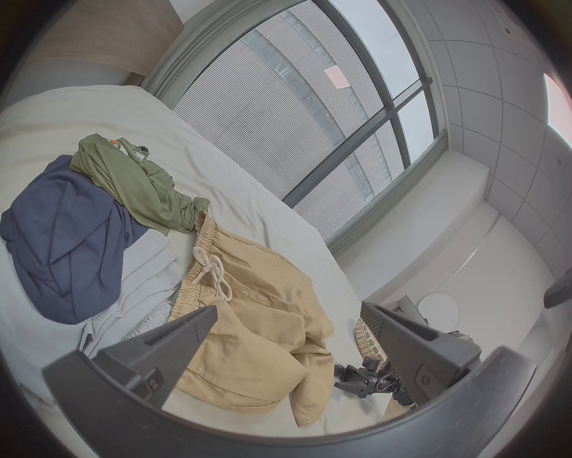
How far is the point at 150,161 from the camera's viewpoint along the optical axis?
23.6 centimetres

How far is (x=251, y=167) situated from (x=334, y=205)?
3.521 ft

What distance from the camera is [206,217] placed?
11.43 inches

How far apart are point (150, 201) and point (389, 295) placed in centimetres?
281.2

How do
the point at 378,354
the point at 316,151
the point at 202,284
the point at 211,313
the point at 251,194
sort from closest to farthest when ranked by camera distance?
the point at 211,313 → the point at 202,284 → the point at 378,354 → the point at 251,194 → the point at 316,151

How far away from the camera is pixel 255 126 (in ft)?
3.89

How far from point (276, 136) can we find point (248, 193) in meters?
0.87

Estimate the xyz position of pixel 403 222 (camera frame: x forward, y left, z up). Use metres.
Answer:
(1.780, -1.586, 0.093)

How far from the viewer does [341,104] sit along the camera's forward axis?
1.22 meters

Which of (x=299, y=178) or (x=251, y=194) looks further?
(x=299, y=178)

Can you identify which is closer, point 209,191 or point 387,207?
point 209,191

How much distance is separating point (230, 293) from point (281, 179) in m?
1.48

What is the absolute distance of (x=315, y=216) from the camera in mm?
1877

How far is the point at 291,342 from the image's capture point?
0.20 meters

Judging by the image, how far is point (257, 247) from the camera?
0.46 metres

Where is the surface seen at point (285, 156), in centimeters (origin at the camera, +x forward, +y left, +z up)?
(142.8, 0.7, 71.9)

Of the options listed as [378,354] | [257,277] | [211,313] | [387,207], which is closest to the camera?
[211,313]

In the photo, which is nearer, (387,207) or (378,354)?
(378,354)

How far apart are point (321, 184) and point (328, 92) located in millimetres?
935

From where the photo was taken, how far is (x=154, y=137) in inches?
14.90

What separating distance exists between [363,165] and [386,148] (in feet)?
1.38

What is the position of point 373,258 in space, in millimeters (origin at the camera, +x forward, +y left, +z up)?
(1860, -1157, -390)

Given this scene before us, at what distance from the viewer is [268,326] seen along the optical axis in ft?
0.73
